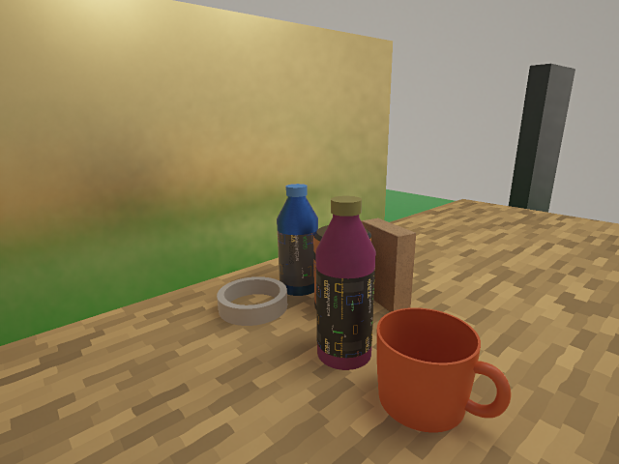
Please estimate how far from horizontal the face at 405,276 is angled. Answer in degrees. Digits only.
90
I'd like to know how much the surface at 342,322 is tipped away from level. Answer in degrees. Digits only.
90
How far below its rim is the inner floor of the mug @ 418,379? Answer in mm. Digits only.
63
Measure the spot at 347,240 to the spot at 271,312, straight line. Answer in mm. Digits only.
177
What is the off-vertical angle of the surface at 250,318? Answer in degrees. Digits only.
0
